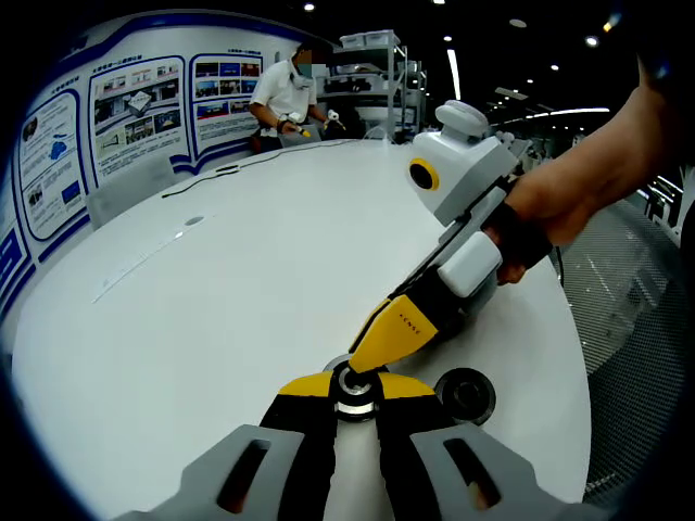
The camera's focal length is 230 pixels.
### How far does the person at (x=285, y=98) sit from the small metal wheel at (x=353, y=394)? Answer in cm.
155.7 cm

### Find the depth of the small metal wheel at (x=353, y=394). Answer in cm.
11.4 cm

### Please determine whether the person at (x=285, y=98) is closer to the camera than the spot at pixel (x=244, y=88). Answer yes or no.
yes

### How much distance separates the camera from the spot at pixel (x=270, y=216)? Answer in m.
0.355 m

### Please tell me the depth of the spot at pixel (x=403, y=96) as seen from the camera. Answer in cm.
233.5 cm

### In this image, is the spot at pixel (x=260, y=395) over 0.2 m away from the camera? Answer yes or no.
no

